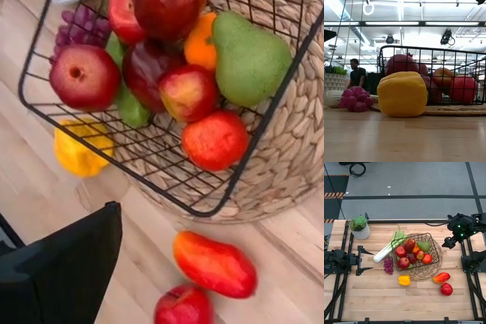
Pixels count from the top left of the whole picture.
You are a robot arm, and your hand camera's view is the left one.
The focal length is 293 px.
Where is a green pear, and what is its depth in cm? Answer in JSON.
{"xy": [250, 56], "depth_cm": 27.2}
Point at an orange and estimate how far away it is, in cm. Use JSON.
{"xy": [202, 49], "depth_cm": 33.4}
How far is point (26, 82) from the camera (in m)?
0.522
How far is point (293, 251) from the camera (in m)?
0.372
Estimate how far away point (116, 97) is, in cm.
38.9
